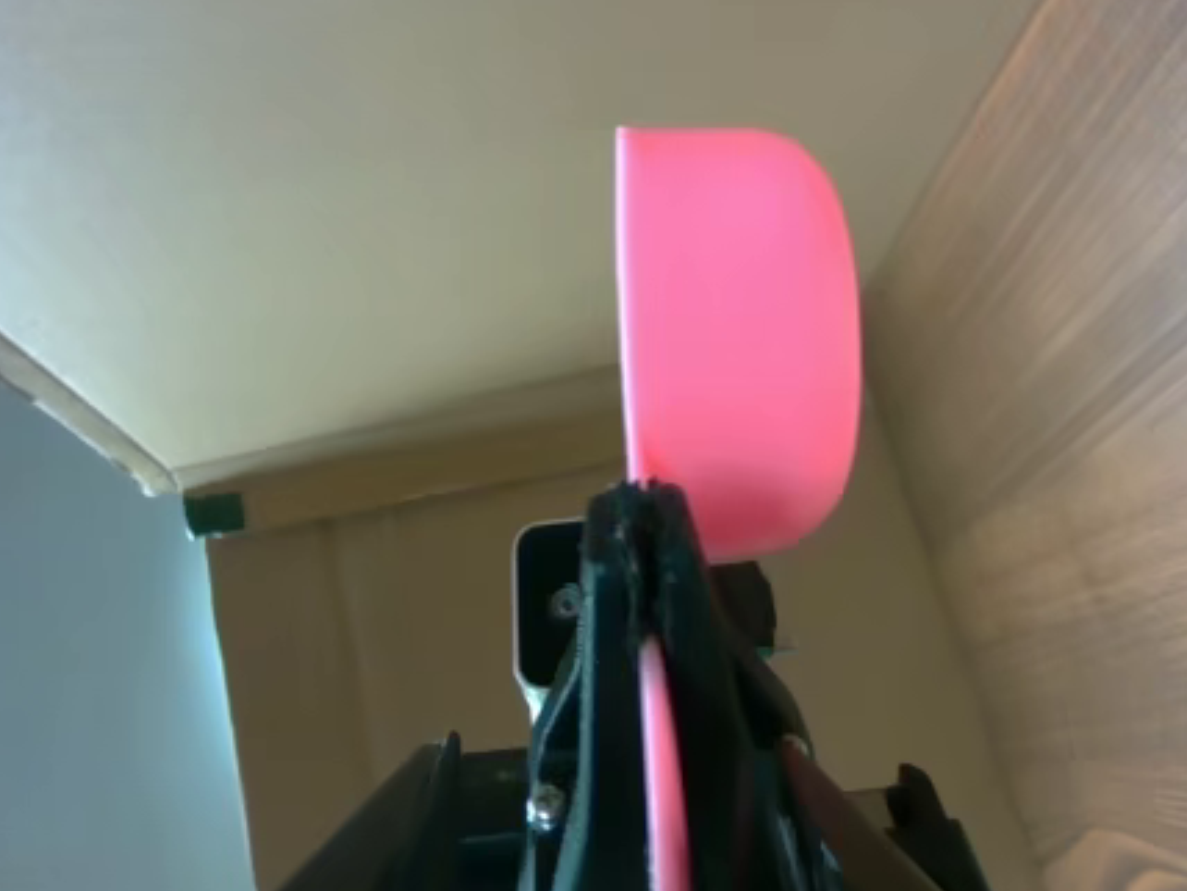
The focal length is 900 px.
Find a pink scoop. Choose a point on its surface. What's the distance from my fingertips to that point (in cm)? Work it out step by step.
Where the fingertips would meet: pixel (609, 790), depth ≈ 9.5 cm
Pink scoop: pixel (736, 262), depth ≈ 12.5 cm
Forward = object depth - fingertip depth = 12.5 - 9.5 = 3.0 cm
Right of the fingertips ≈ 1.7 cm
Down from the fingertips ≈ -6.2 cm
Distance = √(forward² + right² + down²) = √(3.0² + 1.7² + (-6.2)²) = 7.1 cm
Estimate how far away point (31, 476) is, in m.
2.204
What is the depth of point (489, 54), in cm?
51.3
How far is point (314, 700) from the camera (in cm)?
91.5
